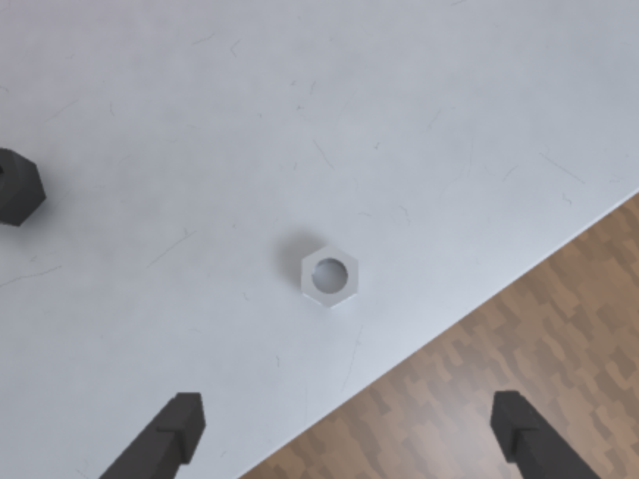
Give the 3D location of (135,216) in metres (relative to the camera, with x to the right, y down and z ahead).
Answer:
(-0.088, -0.010, 0.218)

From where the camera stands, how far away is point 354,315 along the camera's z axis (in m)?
0.205

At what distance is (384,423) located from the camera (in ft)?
2.523

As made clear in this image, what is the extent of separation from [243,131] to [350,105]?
0.056m

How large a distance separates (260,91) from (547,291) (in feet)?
2.542

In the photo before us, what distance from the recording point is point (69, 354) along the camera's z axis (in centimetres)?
20.4

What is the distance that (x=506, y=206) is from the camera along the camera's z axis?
0.214 metres

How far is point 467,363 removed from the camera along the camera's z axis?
78.9cm

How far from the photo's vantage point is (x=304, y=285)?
195 millimetres

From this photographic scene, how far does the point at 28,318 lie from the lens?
0.208 meters

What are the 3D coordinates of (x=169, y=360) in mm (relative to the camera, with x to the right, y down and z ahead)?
(-69, 57, 202)

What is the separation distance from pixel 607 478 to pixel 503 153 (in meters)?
0.838

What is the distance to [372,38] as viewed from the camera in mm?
235

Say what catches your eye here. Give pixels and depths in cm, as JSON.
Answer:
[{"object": "nut", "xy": [329, 257], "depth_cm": 19.7}]
